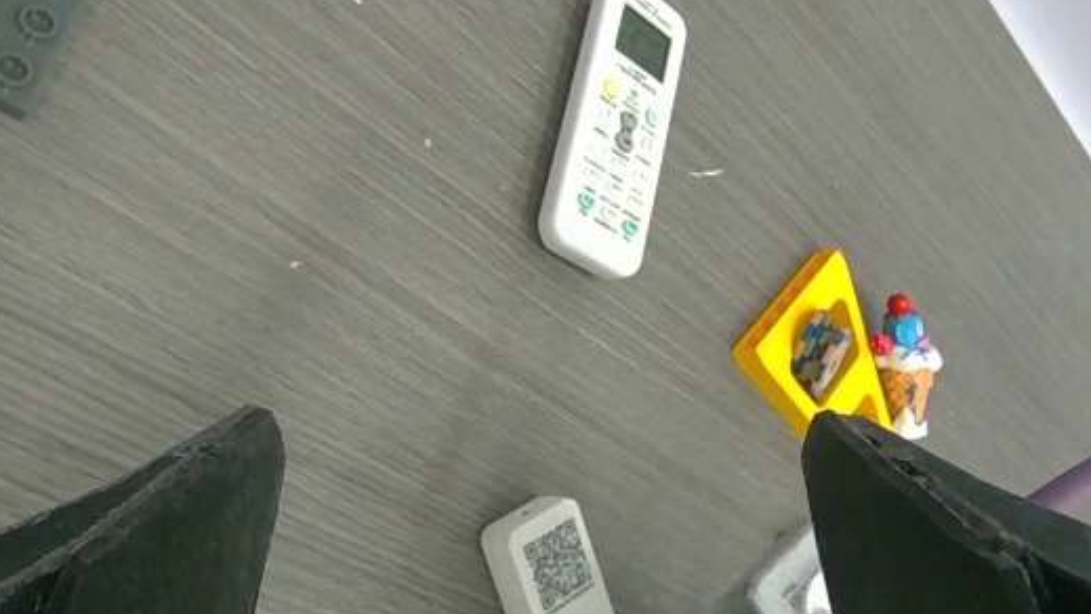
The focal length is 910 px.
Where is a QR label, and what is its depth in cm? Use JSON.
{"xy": [553, 549], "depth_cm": 33.1}
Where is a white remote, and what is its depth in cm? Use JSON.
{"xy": [633, 41], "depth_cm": 39.1}
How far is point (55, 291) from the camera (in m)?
0.25
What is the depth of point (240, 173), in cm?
29.2
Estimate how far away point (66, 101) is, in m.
0.26
